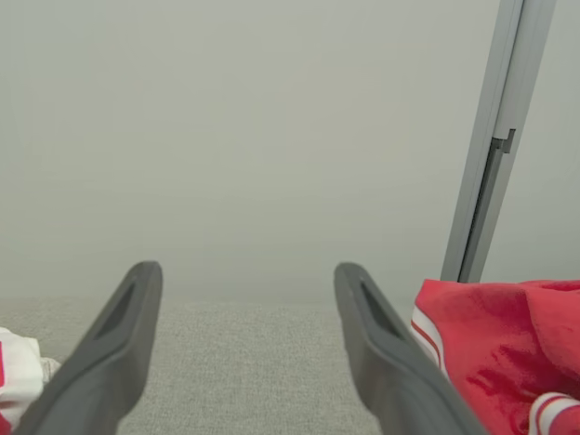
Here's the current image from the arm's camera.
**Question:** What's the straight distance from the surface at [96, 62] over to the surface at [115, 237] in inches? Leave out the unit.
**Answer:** 10.3

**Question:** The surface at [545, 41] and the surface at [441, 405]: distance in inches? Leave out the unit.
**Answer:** 27.2

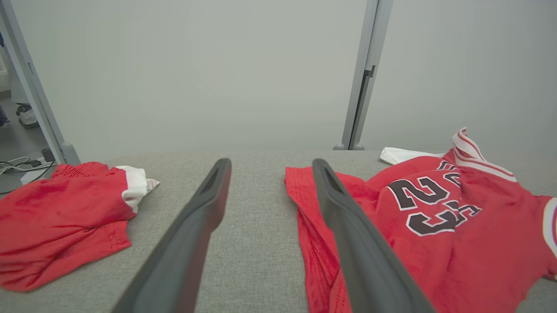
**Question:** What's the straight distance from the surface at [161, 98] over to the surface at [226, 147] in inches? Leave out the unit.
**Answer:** 10.0

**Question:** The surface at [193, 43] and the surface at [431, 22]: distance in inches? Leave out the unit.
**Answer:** 26.3

